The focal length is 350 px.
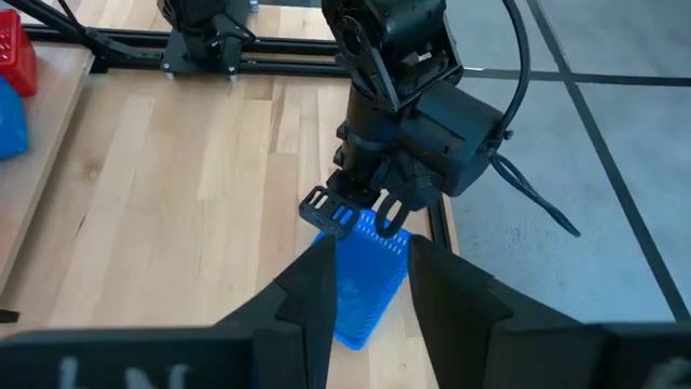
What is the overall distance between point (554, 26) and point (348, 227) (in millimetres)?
2372

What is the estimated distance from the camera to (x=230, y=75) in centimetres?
58.1

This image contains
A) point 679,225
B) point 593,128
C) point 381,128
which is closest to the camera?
point 381,128

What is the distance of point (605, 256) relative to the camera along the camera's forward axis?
4.591 feet

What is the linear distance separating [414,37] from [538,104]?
5.946ft

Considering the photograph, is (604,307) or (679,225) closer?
(604,307)

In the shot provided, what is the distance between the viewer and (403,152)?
298mm

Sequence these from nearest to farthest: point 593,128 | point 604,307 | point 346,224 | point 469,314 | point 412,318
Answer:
1. point 469,314
2. point 346,224
3. point 412,318
4. point 604,307
5. point 593,128

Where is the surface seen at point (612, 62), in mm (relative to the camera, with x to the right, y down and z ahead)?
(1538, -751, 1955)

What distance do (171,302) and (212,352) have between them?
0.457 m

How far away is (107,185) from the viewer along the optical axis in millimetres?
489

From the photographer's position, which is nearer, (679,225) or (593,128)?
(679,225)

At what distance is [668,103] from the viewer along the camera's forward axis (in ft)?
6.048

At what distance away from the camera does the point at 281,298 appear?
64 millimetres

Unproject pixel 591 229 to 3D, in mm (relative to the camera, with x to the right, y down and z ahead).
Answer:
(1049, 154, 1453)

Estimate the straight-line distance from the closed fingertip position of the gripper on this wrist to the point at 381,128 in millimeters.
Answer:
205

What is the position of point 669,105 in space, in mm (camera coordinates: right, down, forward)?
(1751, -472, 1835)

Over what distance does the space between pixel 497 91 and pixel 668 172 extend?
0.883 metres

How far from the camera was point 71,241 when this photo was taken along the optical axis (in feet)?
1.471

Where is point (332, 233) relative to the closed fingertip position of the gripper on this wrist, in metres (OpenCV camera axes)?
(-0.023, 0.021, 0.230)

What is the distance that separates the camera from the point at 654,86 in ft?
6.204

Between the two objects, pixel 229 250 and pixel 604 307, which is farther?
pixel 604 307

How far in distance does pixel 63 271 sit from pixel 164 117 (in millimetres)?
260

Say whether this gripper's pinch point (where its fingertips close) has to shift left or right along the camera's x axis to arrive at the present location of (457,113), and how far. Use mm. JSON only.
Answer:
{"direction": "right", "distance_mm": 73}

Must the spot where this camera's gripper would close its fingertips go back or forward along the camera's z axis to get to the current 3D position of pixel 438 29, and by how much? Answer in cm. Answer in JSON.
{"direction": "forward", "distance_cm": 14.9}

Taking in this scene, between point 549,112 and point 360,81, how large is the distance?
181.4 cm

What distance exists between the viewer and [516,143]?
5.335ft
